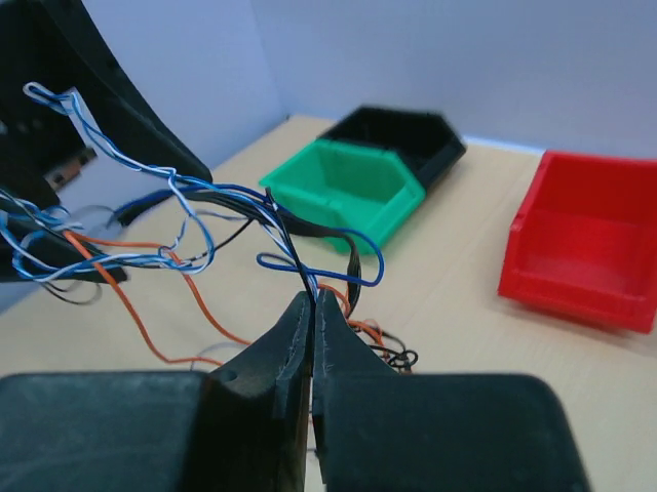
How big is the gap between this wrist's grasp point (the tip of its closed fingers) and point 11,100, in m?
0.188

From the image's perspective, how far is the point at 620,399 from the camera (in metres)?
0.312

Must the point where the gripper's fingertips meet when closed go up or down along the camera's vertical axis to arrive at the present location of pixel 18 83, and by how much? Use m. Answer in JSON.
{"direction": "up", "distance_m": 0.102}

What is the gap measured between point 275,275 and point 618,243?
1.254ft

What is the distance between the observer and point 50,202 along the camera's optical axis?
230 mm

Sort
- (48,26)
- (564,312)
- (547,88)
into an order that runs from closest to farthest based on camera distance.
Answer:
(48,26) → (564,312) → (547,88)

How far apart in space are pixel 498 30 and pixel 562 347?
0.408m

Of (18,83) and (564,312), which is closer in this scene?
(18,83)

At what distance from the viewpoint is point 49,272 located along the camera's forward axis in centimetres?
20.1

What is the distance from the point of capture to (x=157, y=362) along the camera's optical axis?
445 mm

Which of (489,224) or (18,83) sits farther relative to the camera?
(489,224)

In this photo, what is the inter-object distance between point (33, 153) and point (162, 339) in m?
0.295

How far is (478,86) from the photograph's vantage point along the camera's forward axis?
58.7 cm

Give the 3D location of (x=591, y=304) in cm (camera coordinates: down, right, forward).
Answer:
(4.7, 22.1, 33.9)

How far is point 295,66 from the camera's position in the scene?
801mm

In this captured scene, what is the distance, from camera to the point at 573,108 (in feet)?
1.716

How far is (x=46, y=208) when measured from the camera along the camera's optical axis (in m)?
0.229

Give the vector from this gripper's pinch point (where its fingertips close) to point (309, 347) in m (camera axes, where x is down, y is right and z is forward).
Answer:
(0.004, 0.000, -0.053)

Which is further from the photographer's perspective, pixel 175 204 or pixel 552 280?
pixel 175 204

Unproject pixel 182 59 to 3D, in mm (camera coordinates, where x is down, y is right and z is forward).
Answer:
(-336, -264, 715)

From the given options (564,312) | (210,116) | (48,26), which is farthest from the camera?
(210,116)

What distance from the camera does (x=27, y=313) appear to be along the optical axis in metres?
0.565

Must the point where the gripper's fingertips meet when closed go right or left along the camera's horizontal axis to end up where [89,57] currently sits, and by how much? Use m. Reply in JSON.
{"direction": "left", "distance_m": 0.120}

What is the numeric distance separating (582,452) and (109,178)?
72.4 centimetres

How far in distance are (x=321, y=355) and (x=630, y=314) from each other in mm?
341

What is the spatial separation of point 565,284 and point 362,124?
0.405 meters

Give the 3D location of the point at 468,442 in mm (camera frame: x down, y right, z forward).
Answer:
(15, 10, 30)
